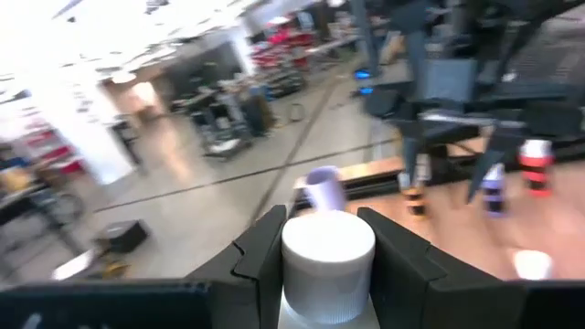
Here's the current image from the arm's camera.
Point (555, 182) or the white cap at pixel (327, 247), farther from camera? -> The farther one is point (555, 182).
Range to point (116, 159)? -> Approximately 5.33 metres.
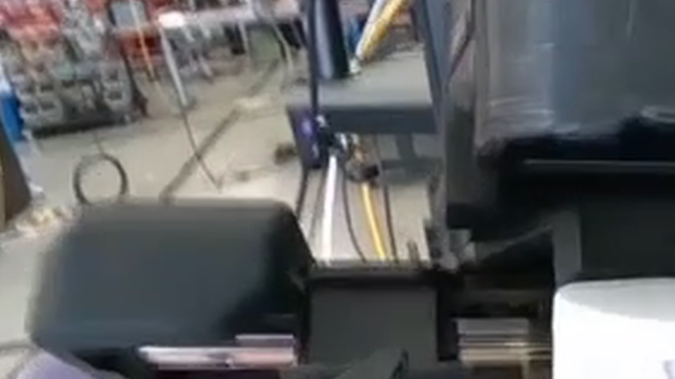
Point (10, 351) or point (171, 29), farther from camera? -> The farther one is point (171, 29).
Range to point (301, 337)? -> Approximately 0.13 metres.
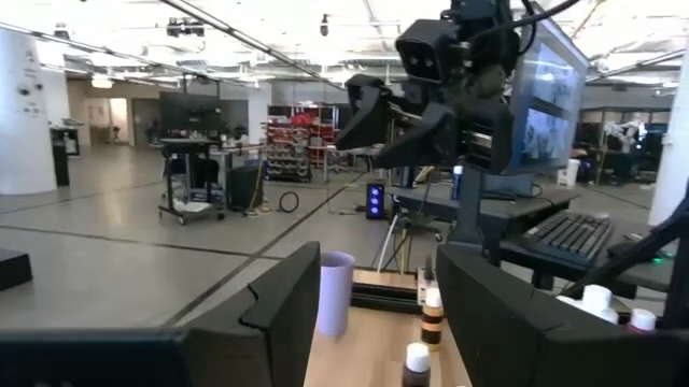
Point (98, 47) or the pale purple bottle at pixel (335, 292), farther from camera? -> The farther one is point (98, 47).
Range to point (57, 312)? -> Approximately 2.10 metres.
